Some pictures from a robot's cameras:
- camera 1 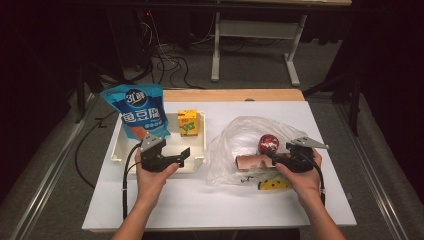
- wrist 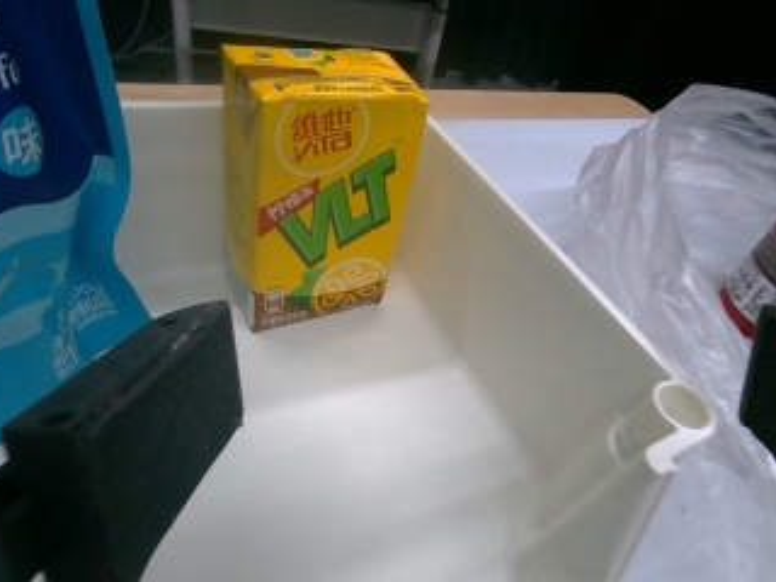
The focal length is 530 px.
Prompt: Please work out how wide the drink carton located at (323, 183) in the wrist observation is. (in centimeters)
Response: I'd put it at 7.1 centimetres.

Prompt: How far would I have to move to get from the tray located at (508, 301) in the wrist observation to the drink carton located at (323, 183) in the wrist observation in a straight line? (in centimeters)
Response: Best guess: 8.5 centimetres.

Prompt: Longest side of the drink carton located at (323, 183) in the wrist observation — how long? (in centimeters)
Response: Around 10.9 centimetres, longest side.

